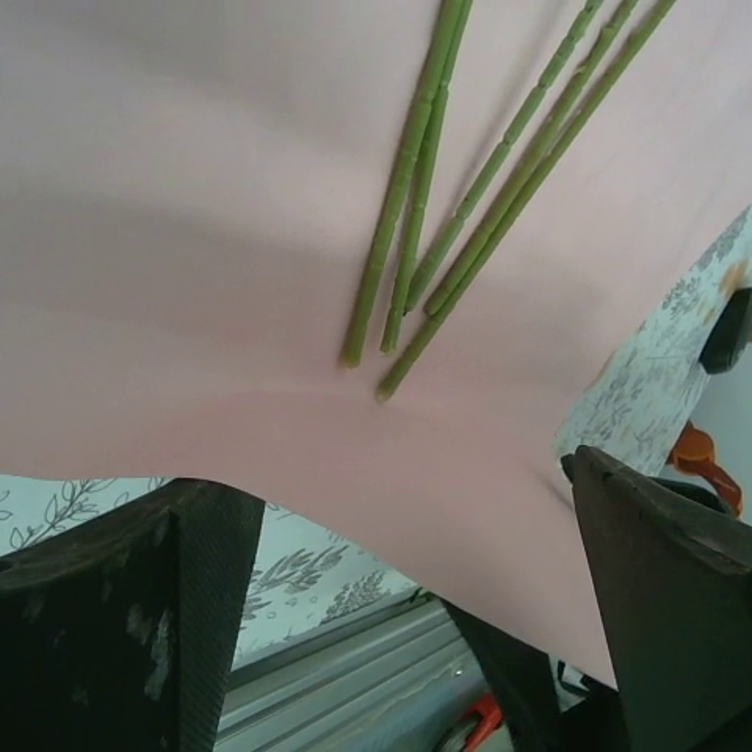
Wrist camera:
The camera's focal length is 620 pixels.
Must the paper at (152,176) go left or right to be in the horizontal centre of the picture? right
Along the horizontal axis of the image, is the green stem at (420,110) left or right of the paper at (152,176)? right
